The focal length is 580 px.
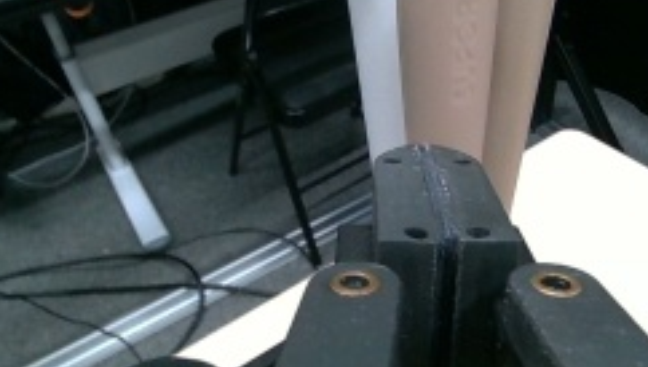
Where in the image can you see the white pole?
[368,6]

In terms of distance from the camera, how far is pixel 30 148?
193.3cm

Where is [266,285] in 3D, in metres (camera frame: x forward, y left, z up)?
(1.397, 0.132, -0.242)

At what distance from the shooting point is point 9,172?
1847 millimetres

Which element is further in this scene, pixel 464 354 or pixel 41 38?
pixel 41 38

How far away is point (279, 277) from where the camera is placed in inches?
55.55

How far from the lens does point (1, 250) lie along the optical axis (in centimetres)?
159.9

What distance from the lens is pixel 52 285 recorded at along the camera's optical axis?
1.48 m

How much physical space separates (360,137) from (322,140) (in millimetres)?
115

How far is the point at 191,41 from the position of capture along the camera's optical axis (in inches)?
67.07

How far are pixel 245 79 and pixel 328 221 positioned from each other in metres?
0.47

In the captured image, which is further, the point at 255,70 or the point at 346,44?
the point at 346,44

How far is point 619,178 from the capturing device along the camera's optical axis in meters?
0.61

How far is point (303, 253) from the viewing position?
4.758ft

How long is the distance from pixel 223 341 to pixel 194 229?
3.496ft

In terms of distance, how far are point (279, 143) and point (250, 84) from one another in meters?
0.14

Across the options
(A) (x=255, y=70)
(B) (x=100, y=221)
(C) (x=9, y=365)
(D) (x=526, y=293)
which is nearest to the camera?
(D) (x=526, y=293)

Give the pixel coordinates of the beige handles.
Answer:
(459, 6)

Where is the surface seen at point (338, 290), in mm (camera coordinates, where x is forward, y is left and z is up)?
(74, -2, -14)
